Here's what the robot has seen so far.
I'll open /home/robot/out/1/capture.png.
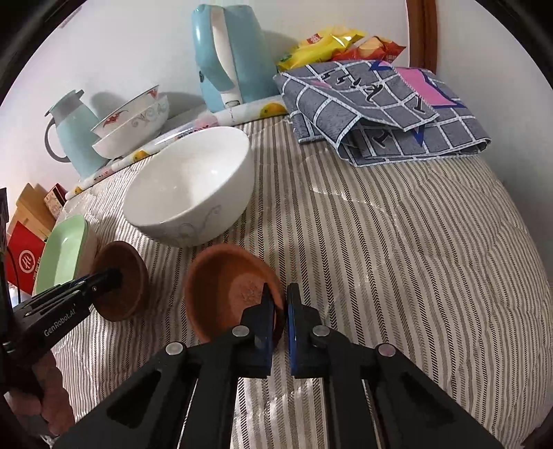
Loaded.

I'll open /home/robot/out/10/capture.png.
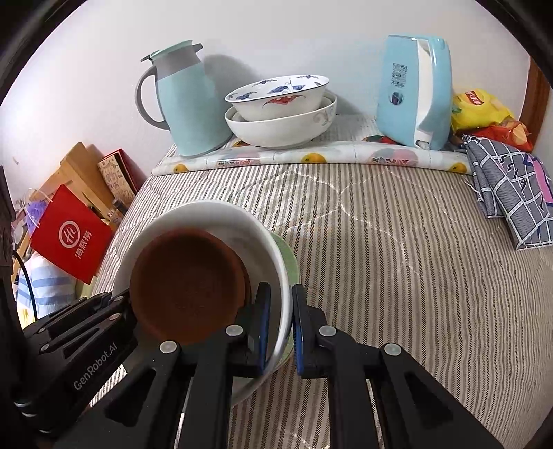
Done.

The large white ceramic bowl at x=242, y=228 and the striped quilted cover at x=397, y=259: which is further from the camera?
striped quilted cover

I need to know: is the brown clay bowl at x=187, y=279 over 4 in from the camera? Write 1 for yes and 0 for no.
1

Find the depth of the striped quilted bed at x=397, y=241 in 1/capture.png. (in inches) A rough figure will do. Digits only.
6

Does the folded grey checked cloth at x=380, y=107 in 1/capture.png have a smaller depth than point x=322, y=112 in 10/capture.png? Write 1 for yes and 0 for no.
1

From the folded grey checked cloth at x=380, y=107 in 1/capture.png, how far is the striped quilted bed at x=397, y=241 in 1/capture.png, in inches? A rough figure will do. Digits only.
7

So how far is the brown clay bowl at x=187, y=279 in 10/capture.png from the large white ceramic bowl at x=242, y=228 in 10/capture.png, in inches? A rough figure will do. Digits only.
2

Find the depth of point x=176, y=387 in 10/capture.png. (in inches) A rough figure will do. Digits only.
2

